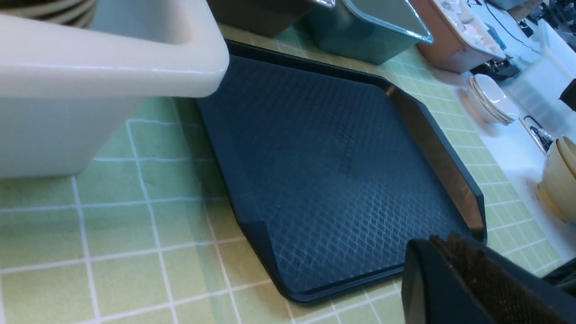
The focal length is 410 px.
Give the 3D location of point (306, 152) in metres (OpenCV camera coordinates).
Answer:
(0.019, -0.017, 0.456)

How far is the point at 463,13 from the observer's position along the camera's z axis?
105.3 cm

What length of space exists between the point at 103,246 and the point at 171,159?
0.313ft

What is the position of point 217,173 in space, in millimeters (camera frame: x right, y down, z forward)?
(-65, 5, 363)

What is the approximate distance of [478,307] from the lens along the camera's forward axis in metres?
0.086

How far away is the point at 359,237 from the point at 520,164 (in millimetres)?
659

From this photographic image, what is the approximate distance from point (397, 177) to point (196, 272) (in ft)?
1.088

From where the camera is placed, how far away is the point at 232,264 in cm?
31.7

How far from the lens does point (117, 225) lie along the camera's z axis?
281 millimetres

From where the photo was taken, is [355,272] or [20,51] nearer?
[20,51]

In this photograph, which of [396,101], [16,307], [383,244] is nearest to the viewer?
[16,307]

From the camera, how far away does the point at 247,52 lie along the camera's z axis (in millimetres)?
493

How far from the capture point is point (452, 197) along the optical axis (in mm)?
597

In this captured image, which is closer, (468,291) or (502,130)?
(468,291)

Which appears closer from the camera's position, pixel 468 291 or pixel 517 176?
pixel 468 291

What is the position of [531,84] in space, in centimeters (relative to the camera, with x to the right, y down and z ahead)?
(73.7, -25.2, 124.5)

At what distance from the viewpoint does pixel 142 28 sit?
0.816ft

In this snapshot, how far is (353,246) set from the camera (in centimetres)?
41.2

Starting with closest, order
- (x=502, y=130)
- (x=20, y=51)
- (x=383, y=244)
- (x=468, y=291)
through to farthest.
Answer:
(x=468, y=291), (x=20, y=51), (x=383, y=244), (x=502, y=130)

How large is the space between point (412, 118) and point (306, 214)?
334 millimetres

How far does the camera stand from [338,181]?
459 millimetres

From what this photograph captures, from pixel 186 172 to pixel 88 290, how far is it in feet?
0.400

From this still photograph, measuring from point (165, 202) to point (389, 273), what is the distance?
9.43 inches
